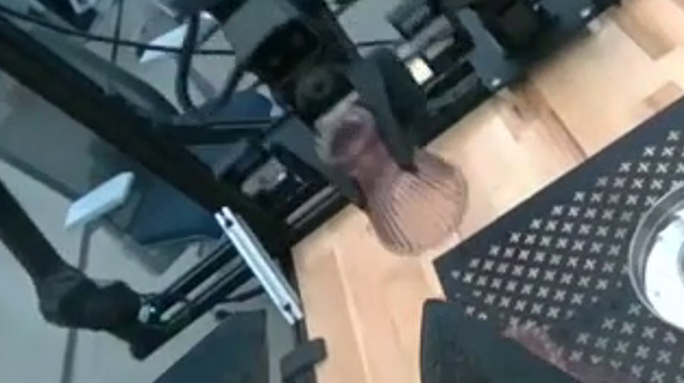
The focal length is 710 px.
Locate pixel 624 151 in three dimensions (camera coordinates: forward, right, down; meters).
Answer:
(0.460, 0.176, -0.025)

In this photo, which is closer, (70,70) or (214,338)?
(214,338)

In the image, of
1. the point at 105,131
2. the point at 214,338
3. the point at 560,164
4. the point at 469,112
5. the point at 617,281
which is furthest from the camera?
the point at 469,112

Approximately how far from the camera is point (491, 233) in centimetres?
49.1

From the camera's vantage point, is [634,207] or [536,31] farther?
[536,31]

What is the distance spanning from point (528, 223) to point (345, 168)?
0.137 metres

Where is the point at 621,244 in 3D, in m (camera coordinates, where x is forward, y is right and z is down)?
(0.426, 0.162, 0.032)

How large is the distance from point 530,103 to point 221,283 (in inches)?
17.82

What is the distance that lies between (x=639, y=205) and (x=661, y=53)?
28.9 centimetres

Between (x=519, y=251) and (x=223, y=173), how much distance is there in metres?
0.447

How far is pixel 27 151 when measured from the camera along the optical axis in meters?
2.054

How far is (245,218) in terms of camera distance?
0.838m

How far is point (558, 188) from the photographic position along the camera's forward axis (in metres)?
0.476

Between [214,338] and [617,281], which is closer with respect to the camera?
[214,338]

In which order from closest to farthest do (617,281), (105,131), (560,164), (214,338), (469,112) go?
1. (214,338)
2. (617,281)
3. (560,164)
4. (105,131)
5. (469,112)

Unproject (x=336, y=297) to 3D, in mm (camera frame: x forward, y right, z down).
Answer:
(771, -8, 116)

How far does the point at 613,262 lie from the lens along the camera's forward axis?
42.3 cm

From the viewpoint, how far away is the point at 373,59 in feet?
1.414

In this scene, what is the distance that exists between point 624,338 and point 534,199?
12.0 centimetres

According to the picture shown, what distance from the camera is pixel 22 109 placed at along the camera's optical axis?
6.725 ft

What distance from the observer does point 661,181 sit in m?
0.433

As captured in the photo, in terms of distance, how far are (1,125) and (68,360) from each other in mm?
1299

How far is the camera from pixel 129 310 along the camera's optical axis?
0.941 m
